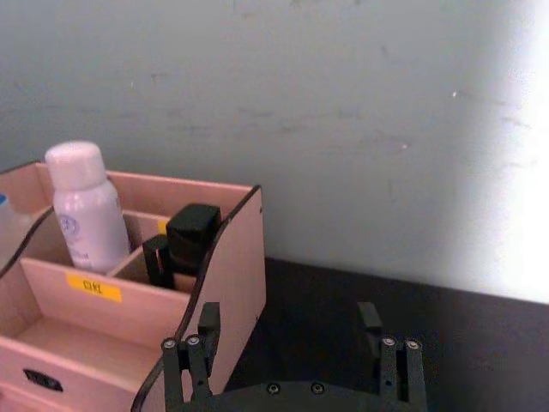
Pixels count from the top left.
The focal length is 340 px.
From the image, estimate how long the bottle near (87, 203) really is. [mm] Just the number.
101
